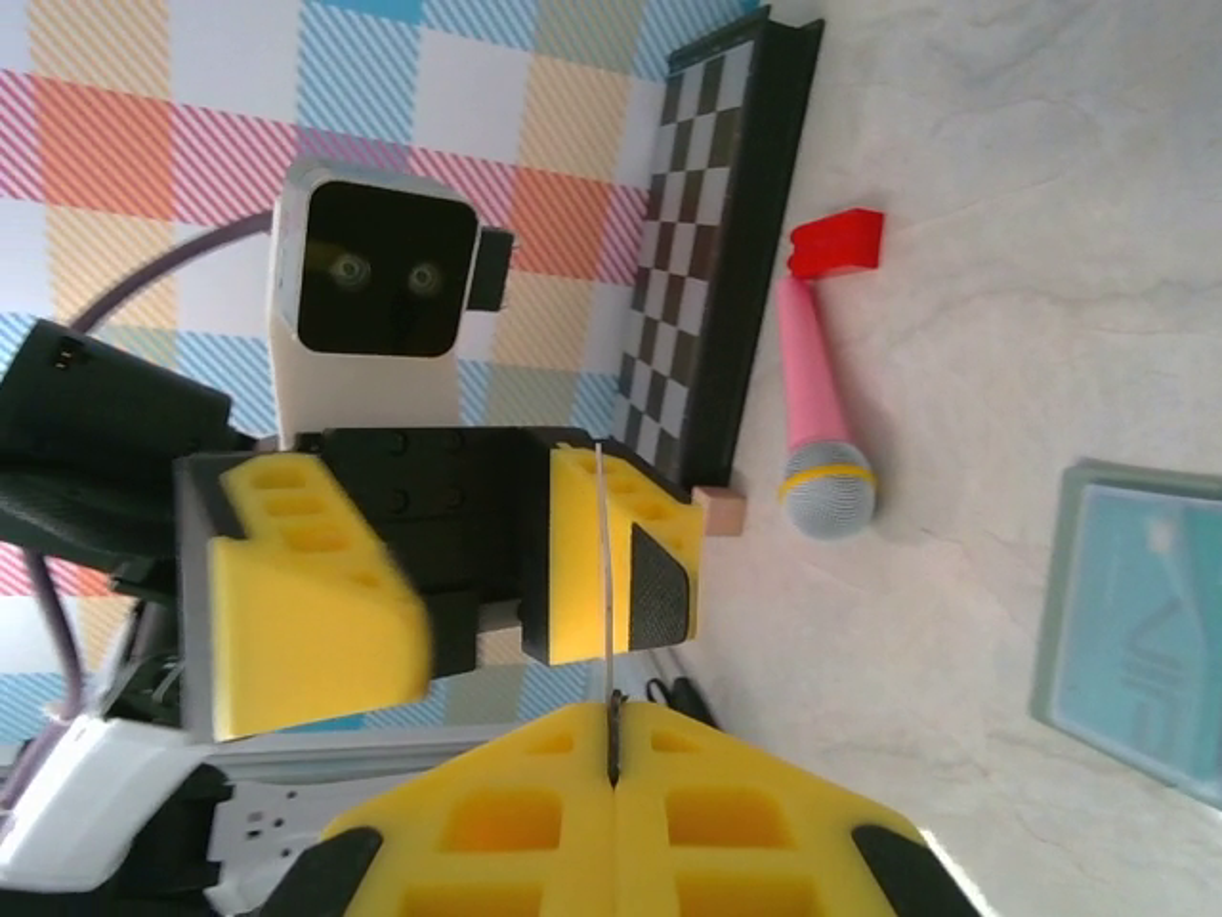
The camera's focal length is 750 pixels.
If the photo is cropped starting at the lower edge, would the red block near [842, 243] be removed before the pink cylinder near [812, 402]?
Options: no | yes
no

If this photo were cropped to just its right half, would most of the pink cylinder near [812, 402] survive the crop?
Options: yes | no
yes

